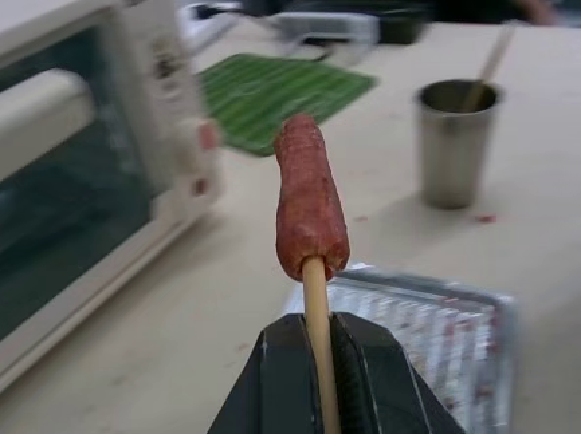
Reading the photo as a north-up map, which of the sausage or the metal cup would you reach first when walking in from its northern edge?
the metal cup
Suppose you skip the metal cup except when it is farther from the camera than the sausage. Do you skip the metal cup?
no
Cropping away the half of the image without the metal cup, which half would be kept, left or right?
right
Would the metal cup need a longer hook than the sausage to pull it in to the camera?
yes
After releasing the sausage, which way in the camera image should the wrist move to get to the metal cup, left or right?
right
